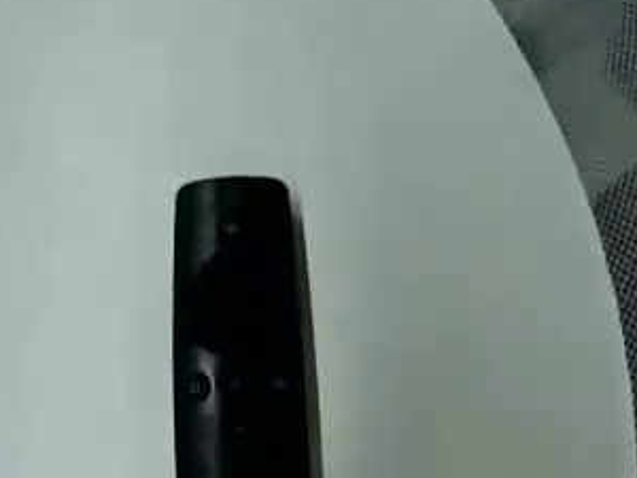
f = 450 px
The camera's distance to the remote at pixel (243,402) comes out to 11.5 cm.
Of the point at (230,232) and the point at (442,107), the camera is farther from the point at (442,107).
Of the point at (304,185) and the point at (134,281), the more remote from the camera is the point at (304,185).
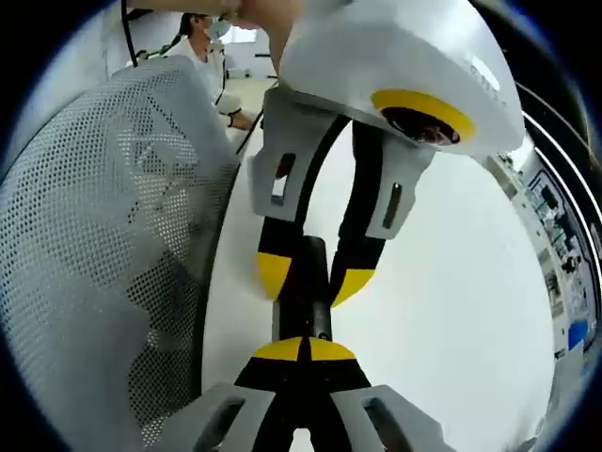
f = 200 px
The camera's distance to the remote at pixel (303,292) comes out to 15.0 cm.
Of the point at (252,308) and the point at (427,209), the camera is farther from the point at (427,209).
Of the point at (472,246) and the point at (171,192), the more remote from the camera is the point at (472,246).
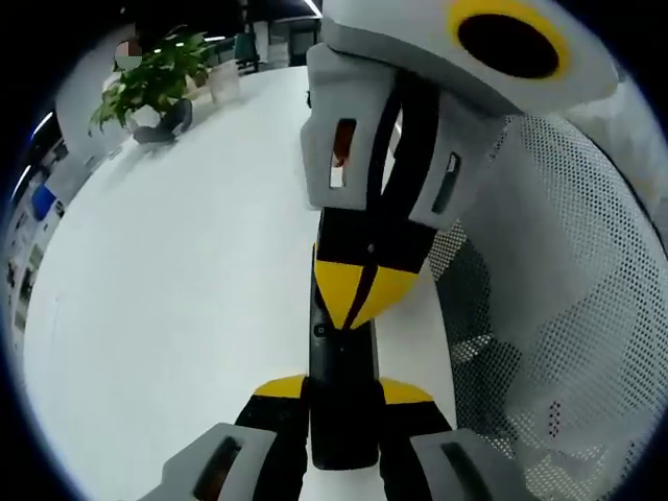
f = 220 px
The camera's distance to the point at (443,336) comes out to 14.9 cm.
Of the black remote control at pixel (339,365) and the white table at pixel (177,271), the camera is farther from the white table.
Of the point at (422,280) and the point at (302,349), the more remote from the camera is the point at (422,280).
